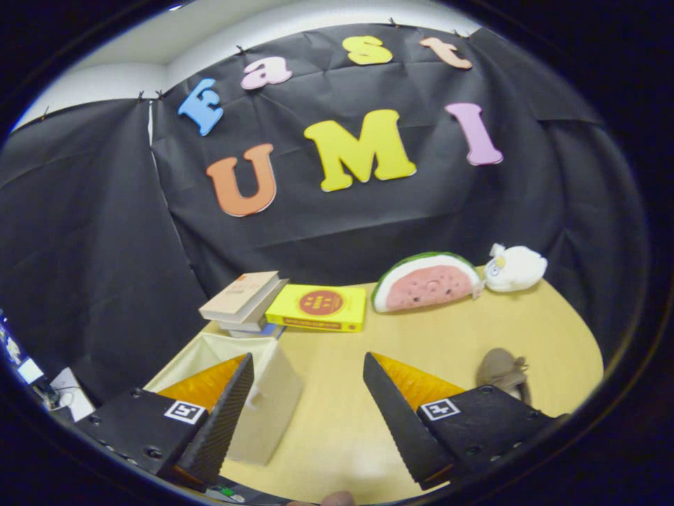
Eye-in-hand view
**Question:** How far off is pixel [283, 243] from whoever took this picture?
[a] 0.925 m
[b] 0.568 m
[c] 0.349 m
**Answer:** a

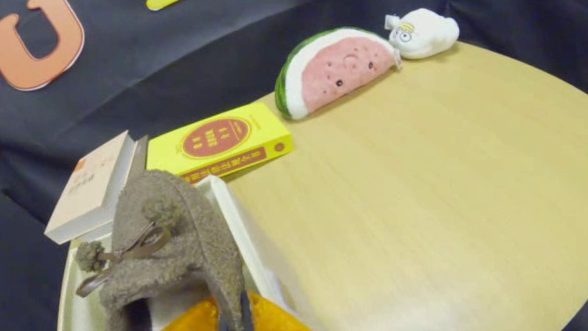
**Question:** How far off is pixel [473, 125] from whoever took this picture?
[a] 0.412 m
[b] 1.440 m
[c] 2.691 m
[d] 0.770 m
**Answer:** a

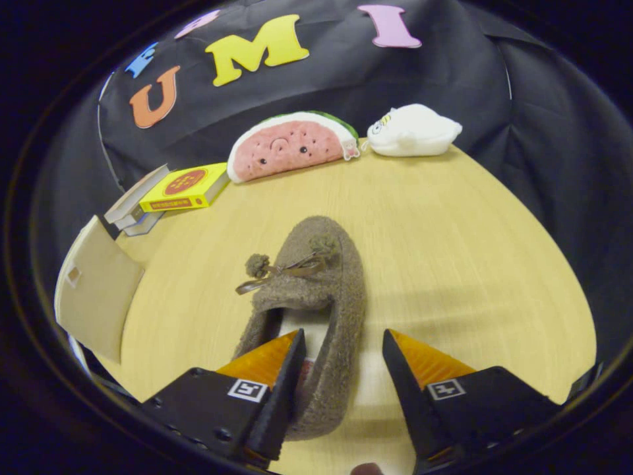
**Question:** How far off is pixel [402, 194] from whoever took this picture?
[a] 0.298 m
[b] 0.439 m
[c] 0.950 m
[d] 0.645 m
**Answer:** a

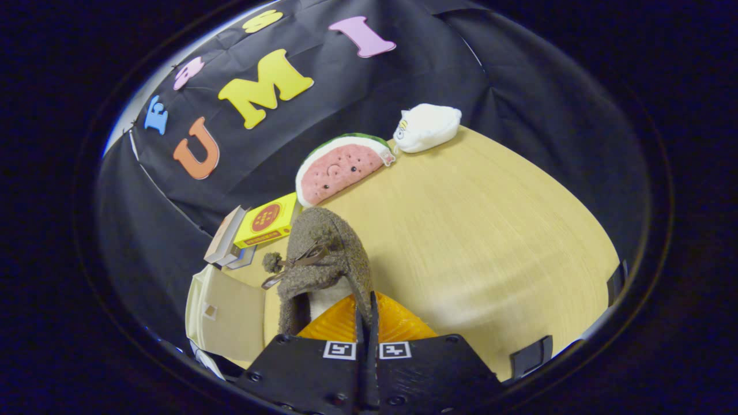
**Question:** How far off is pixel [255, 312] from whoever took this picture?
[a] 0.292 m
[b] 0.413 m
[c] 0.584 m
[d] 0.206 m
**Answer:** a

